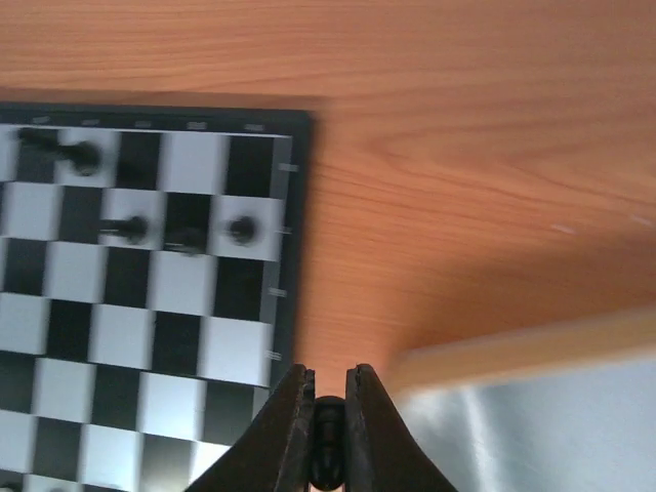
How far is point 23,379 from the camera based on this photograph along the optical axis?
0.723 ft

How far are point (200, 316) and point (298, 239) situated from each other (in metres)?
0.065

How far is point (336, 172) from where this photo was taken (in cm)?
21.7

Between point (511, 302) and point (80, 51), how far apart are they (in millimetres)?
288

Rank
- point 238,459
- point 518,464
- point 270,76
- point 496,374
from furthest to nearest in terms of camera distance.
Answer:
point 270,76
point 518,464
point 496,374
point 238,459

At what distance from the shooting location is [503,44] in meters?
0.207

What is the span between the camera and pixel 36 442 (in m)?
0.217

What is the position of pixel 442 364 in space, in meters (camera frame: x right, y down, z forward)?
(0.053, 0.056, 0.186)

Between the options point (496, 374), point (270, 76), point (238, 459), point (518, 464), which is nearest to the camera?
point (238, 459)

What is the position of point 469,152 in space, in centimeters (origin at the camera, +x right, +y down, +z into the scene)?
(7.4, -4.8, 20.7)

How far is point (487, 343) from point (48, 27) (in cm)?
31.5

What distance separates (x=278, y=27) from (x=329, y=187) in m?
0.096

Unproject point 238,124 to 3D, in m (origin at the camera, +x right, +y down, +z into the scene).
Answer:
(-0.046, -0.062, 0.209)

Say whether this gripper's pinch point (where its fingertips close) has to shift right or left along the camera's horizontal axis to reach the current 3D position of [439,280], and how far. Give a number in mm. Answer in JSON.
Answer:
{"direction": "right", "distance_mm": 56}

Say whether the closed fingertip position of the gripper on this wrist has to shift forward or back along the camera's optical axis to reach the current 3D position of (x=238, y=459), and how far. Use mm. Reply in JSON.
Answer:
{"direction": "back", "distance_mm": 43}

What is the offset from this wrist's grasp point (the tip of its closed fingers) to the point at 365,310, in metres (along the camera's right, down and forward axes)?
(0.019, 0.002, 0.117)

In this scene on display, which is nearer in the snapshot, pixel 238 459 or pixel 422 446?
pixel 238 459

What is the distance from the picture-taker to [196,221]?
0.210m

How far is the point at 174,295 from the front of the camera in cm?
21.0

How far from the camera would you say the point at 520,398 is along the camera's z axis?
0.650ft

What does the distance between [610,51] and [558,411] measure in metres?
0.181

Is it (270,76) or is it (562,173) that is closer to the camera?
(562,173)

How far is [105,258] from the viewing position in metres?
0.216

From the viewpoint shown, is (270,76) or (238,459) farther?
(270,76)

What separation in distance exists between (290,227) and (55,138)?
145mm

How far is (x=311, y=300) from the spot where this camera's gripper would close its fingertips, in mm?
121

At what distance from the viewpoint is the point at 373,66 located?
0.216 m
